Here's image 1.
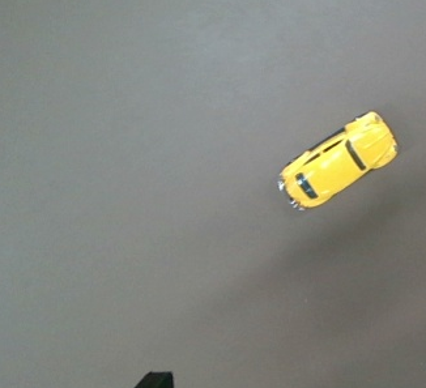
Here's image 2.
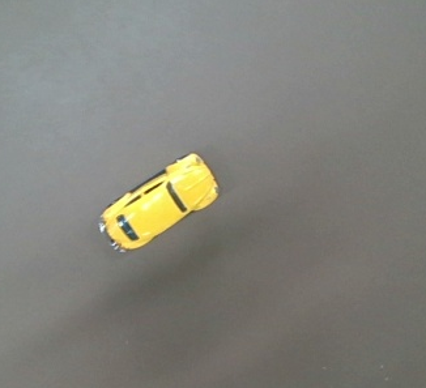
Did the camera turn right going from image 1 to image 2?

Yes

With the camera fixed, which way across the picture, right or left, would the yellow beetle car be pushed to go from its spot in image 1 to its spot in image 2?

Left

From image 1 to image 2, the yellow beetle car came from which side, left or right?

Right

